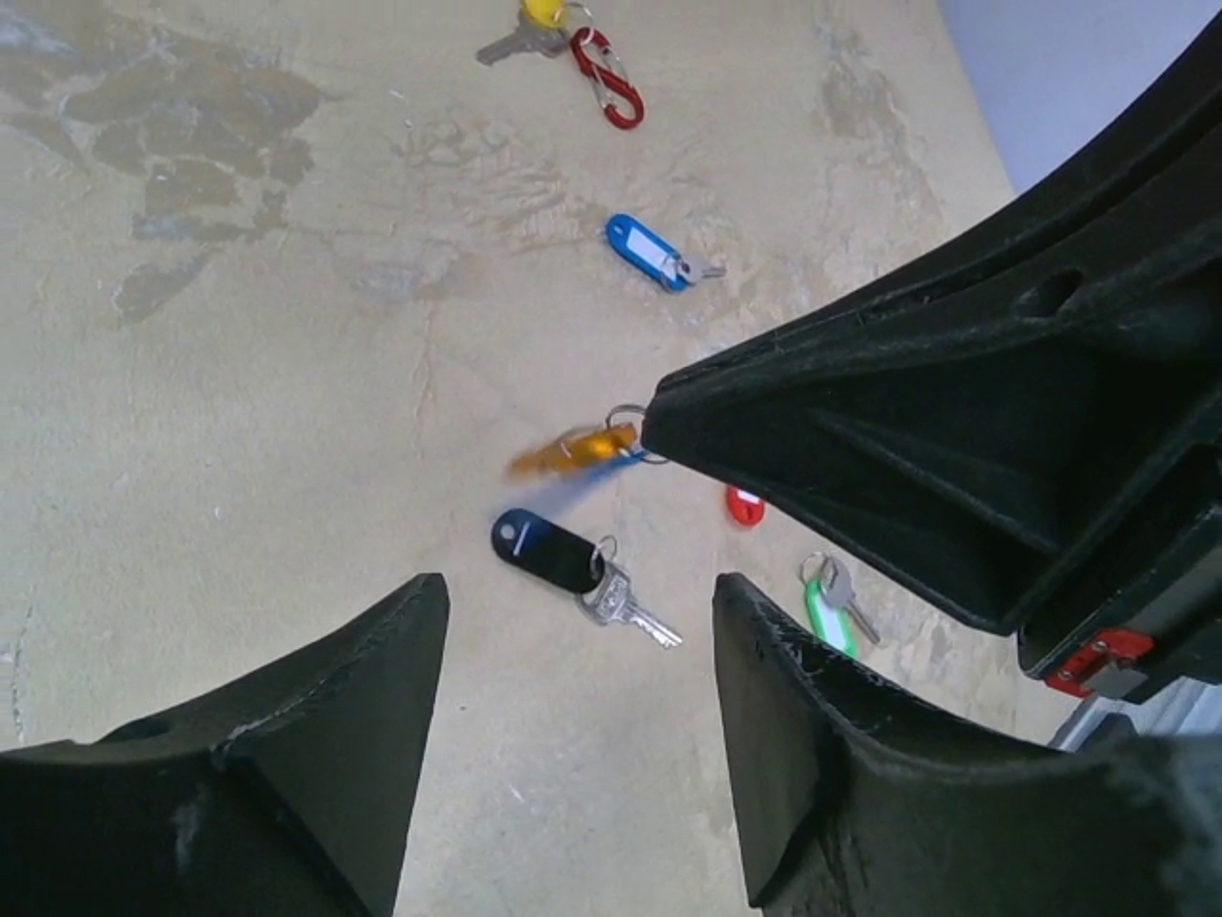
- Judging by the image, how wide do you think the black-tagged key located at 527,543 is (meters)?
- It measures about 0.021 m.
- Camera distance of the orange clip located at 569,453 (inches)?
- 12.1 in from the camera.
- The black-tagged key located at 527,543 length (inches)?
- Probably 1.9 in.
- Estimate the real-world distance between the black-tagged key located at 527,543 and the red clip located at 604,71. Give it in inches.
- About 9.0 in.
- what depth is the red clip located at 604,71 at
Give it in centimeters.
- Maybe 35.3 cm.
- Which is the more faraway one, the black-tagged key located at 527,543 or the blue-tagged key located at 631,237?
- That would be the blue-tagged key.
